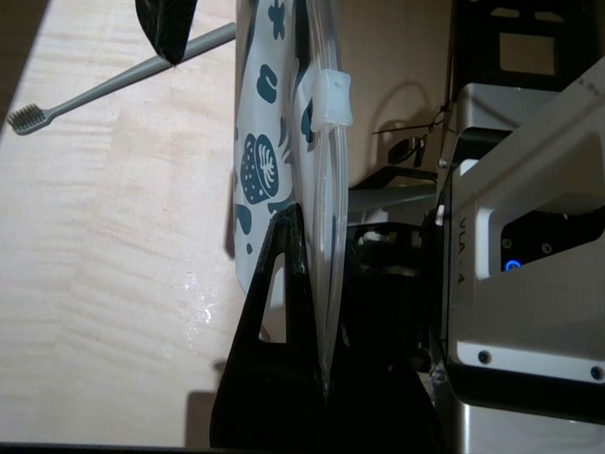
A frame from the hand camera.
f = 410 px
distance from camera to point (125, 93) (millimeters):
289
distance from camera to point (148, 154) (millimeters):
278
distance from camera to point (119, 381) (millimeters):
238
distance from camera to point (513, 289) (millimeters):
294
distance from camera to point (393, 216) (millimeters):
831
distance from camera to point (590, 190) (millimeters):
302
